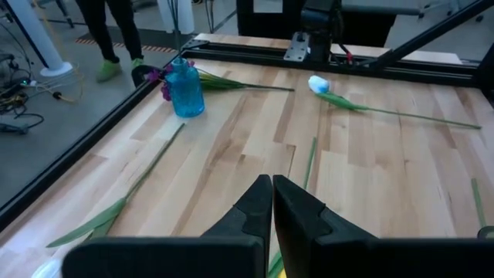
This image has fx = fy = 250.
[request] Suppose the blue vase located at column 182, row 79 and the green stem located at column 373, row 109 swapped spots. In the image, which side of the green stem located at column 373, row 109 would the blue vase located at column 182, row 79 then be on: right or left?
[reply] right
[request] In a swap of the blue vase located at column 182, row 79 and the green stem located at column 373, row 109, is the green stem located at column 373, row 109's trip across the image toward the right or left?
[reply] left
